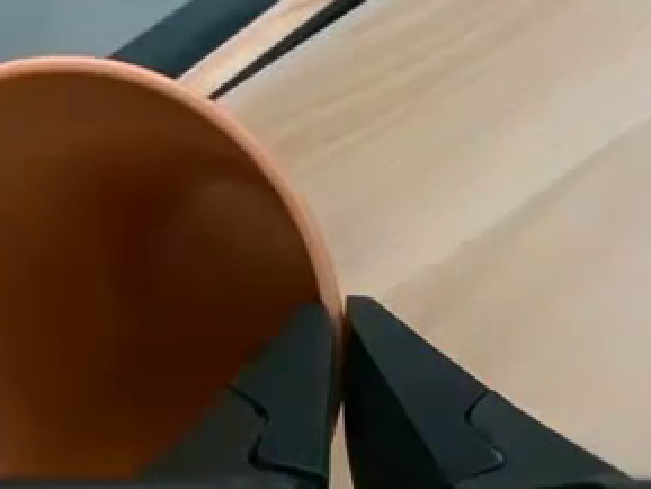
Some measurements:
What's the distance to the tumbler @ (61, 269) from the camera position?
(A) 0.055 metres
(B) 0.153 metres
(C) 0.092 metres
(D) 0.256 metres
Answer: (B)
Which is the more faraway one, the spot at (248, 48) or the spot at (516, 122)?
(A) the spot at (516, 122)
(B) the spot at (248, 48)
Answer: (B)
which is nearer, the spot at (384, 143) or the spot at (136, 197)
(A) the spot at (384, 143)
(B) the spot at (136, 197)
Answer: (B)
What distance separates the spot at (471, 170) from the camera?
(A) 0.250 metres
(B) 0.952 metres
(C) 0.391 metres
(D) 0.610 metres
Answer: (A)
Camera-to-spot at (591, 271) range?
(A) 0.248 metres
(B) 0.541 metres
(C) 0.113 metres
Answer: (A)
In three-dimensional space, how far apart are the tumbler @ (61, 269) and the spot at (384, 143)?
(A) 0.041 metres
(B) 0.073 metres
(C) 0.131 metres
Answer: (C)
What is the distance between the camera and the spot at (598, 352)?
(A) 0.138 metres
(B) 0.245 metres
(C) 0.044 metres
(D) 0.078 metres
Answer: (B)
